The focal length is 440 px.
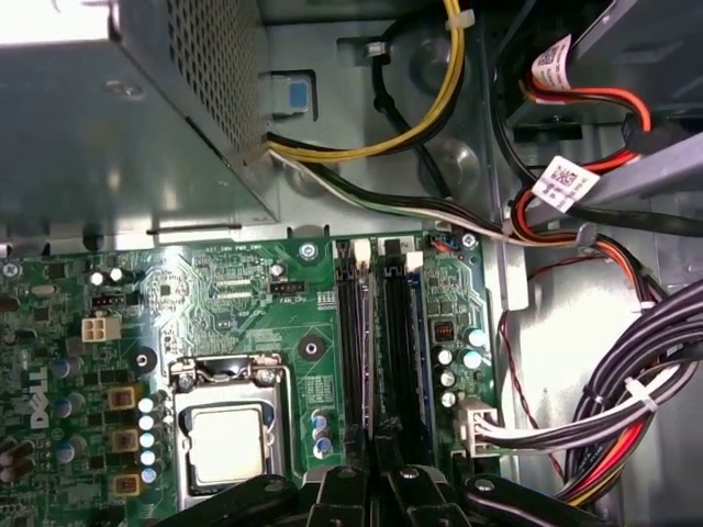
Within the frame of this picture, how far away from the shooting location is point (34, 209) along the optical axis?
0.482 ft

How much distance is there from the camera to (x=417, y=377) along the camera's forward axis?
0.18 metres

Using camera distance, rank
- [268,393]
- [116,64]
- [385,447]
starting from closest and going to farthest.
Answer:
[116,64] → [385,447] → [268,393]

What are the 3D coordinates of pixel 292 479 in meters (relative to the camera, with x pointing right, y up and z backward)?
(-0.025, -0.092, -0.189)

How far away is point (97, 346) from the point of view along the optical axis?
0.19 m

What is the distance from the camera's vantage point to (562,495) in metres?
0.14

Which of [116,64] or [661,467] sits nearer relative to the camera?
[116,64]

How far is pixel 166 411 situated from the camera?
0.617 ft

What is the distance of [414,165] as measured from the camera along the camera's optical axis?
211 millimetres

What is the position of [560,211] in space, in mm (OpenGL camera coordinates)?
(75, 21, -154)

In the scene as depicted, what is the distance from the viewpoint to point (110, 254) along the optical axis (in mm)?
195

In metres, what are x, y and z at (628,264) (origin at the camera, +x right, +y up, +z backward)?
(0.107, 0.002, -0.166)

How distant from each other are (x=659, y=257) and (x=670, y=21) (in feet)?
0.25

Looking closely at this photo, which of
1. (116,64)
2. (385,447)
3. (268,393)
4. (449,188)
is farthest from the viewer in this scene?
(449,188)

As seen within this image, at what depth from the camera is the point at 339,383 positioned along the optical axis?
19.4 centimetres

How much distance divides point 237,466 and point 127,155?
0.460ft

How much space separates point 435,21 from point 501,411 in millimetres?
191

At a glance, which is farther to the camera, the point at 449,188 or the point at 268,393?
the point at 449,188

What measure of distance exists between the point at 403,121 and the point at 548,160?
7.2cm

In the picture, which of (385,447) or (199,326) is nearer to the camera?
(385,447)

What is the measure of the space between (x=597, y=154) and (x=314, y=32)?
150 millimetres

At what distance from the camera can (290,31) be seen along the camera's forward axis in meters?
0.21

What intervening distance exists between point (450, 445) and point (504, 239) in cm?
9.2
